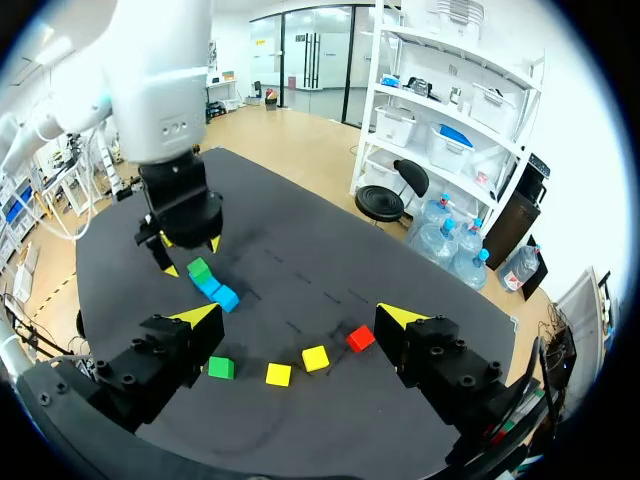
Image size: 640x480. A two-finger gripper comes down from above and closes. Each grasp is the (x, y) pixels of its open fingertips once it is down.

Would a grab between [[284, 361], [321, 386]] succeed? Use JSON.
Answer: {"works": false, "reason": "slips"}

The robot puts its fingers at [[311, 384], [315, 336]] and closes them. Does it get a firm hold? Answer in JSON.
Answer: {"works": true}

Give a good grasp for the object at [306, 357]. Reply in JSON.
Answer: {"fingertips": [[296, 365], [330, 355]]}

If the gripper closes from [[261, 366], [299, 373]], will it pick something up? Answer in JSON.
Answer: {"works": true}

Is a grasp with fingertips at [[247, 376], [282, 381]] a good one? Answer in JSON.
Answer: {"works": false, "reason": "finger_hits_object"}

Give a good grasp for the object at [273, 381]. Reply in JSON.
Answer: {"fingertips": [[261, 373], [297, 377]]}

